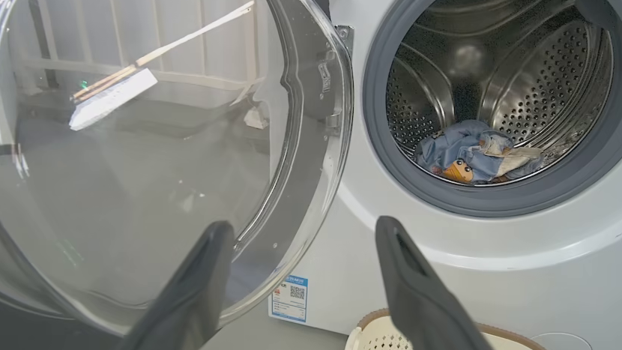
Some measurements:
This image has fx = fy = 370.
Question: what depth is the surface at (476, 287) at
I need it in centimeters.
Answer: approx. 52.1cm

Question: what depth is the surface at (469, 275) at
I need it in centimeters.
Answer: approx. 51.4cm

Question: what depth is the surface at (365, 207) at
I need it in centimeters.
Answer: approx. 52.4cm

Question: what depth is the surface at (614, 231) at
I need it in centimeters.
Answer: approx. 44.2cm

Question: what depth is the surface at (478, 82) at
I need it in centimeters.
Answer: approx. 70.4cm

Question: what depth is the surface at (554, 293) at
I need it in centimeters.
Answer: approx. 49.2cm

